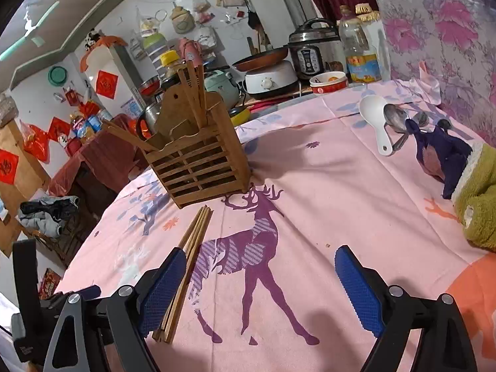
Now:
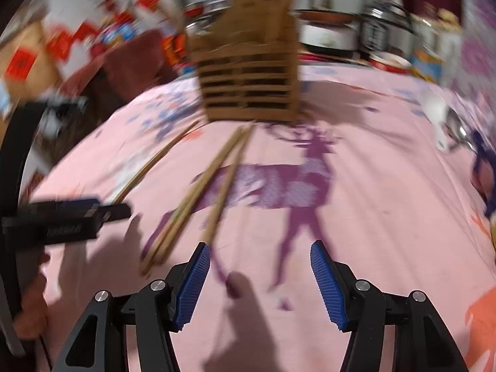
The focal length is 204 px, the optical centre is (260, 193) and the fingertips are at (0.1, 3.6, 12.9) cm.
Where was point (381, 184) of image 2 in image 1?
[322, 220]
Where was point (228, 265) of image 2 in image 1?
[210, 321]
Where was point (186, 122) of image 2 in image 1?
[163, 212]
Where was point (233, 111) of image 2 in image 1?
[195, 194]
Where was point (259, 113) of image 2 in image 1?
[216, 189]
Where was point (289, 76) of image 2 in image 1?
[227, 152]
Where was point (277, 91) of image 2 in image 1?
[222, 168]
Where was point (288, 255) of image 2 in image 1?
[249, 304]
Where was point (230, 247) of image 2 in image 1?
[210, 308]
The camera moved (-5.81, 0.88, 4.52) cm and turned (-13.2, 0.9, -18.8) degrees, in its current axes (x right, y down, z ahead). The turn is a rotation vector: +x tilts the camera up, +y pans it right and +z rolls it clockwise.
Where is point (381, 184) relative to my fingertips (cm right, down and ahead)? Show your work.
Match in image 1: (322, 220)
Lens distortion: too large to triangulate
Depth by eye ≈ 17.0 cm
Right of the camera ≈ 11.5 cm
Down from the camera ≈ -0.9 cm
Offset = (right, down, depth) − fingertips = (11.5, -0.9, 17.0) − (0.1, 3.6, 12.9) = (11.4, -4.5, 4.1) cm
Is that point where the fingertips would close? no
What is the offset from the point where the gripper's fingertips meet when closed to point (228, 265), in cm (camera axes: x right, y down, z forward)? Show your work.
Match in image 1: (210, 321)
Lens distortion: too large to triangulate
Depth by eye ≈ 13.8 cm
Right of the camera ≈ -2.3 cm
Down from the camera ≈ 5.2 cm
Offset = (right, down, depth) − fingertips = (-2.3, 5.2, 13.8) − (0.1, 3.6, 12.9) = (-2.4, 1.6, 0.9) cm
Is that point where the fingertips would close? maybe
